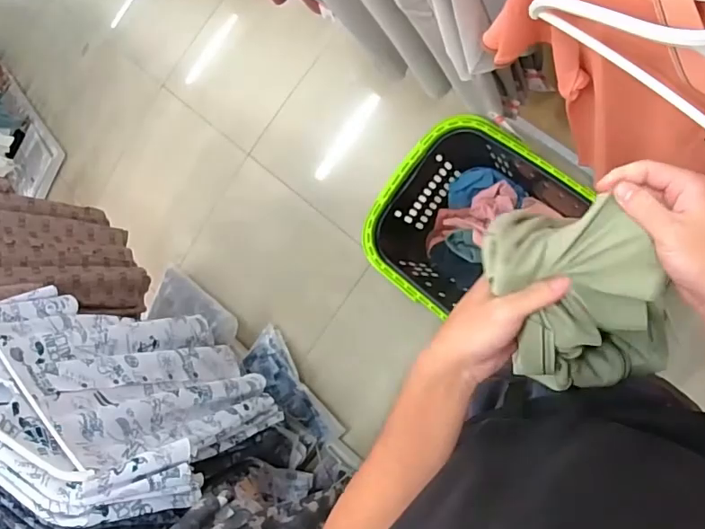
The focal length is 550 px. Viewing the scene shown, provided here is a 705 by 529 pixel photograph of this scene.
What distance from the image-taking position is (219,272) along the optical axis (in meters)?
1.867

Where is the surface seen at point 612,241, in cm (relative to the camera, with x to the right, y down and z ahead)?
(19.1, -2.1, 37.5)

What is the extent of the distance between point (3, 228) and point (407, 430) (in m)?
1.237

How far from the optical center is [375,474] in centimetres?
41.6

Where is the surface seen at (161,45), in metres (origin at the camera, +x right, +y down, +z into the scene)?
(-0.904, -1.008, 2.278)

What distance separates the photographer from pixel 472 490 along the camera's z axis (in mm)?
344

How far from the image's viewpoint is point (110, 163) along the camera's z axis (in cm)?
225.1

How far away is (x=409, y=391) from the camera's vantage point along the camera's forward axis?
1.409 ft

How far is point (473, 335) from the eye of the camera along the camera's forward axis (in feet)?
1.368

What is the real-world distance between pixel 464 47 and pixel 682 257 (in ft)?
1.475

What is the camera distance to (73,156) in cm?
247.5

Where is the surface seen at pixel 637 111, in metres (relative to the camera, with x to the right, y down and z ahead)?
(0.321, -0.192, 0.566)

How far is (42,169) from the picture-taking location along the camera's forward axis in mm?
2387

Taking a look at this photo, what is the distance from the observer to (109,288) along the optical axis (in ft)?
4.616

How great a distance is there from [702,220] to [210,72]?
1.992 m
